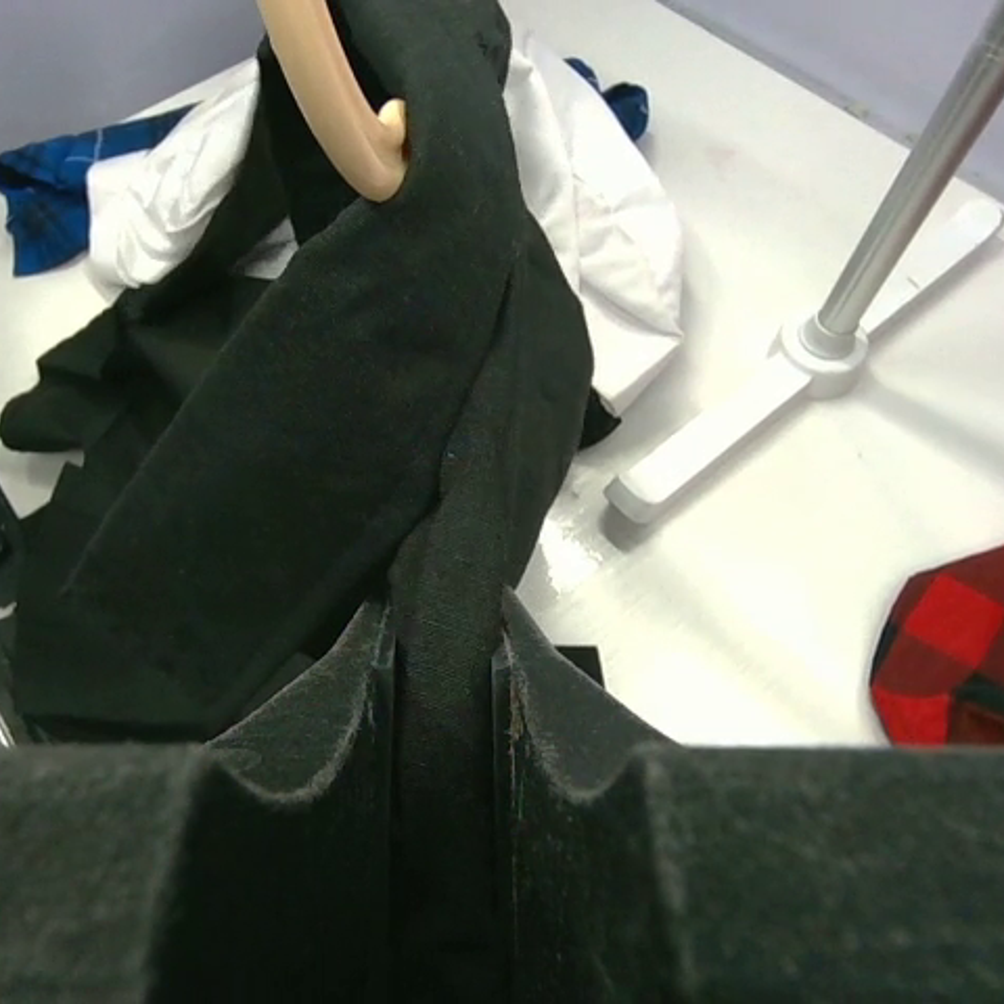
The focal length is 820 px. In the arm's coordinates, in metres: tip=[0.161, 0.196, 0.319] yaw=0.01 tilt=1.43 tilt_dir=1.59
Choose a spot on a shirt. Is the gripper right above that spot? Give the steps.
Shirt: pixel (312, 421)
Spot straight below the gripper: (444, 600)
Offset right in the image ≈ -0.016 m
Offset up in the image ≈ 0.008 m
Image right, in the arm's axes = (cos(yaw), sin(yaw)) = (cos(0.01), sin(0.01)) = (1.000, 0.010)
Image up, in the arm's axes = (-sin(yaw), cos(yaw)) = (-0.010, 1.000)
Move = offset right * image right + offset up * image up = -0.016 * (1.000, 0.010) + 0.008 * (-0.010, 1.000) = (-0.016, 0.008) m
New position = tip + move = (0.161, 0.196) + (-0.016, 0.008) = (0.145, 0.204) m
Distance to move = sqrt((-0.016)^2 + 0.008^2) = 0.018 m
Lined up (within 0.02 m)? 0.018 < 0.02, so yes
